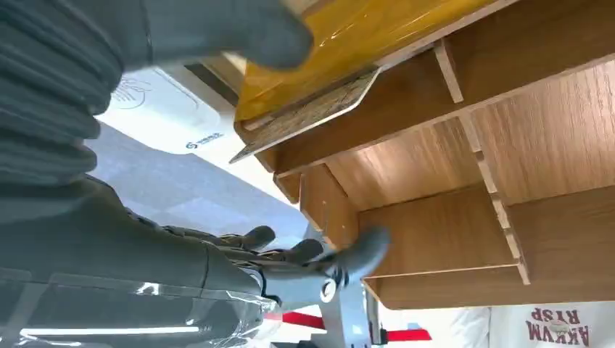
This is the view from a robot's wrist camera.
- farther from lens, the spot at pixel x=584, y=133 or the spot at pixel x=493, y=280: The spot at pixel x=493, y=280.
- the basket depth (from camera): Not in this picture.
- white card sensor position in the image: x=156, y=109
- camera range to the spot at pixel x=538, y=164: 0.192 m.
